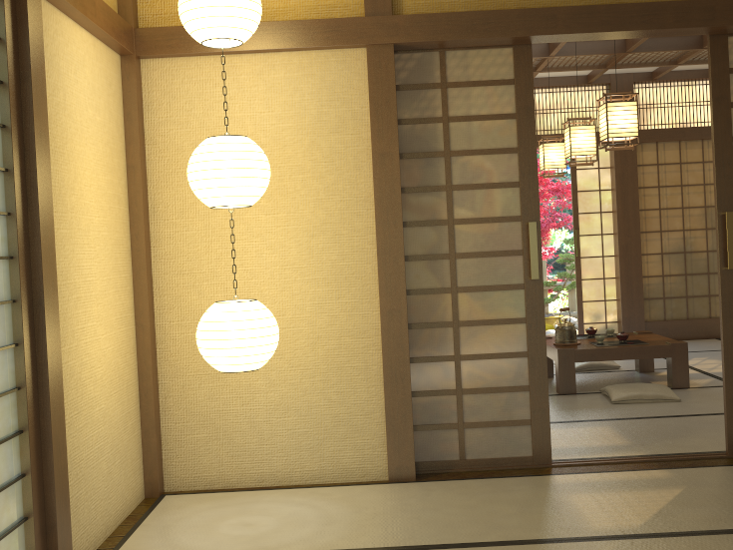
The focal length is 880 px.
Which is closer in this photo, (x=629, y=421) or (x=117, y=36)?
(x=117, y=36)

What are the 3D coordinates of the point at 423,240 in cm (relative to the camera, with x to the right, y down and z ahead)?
(30, -18, 467)

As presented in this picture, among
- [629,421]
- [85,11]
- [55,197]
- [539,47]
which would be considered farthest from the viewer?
[539,47]

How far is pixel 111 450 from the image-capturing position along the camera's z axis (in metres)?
4.00

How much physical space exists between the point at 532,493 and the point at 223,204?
1.96 m

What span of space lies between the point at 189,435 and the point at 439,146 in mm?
1990

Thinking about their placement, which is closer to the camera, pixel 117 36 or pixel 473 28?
pixel 117 36

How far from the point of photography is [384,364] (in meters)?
4.52

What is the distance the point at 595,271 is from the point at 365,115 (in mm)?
6087

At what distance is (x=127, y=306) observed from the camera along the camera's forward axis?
4.36 m

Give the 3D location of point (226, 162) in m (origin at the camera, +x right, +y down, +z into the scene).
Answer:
(-0.58, -0.47, 3.70)

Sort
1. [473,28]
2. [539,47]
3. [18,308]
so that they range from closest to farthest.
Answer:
[18,308] → [473,28] → [539,47]

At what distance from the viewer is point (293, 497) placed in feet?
14.2

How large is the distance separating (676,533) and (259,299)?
226 centimetres

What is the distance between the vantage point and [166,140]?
4549mm

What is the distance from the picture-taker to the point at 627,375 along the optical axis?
7.50 metres

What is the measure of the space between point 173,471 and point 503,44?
2805 mm

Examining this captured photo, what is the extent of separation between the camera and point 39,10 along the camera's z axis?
3.25m

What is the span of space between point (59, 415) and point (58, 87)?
130cm

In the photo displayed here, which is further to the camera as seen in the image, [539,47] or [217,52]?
[539,47]

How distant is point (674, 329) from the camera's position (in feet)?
32.3

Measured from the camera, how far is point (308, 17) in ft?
14.8

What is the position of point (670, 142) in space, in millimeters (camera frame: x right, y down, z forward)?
(3405, -1485, 9821)
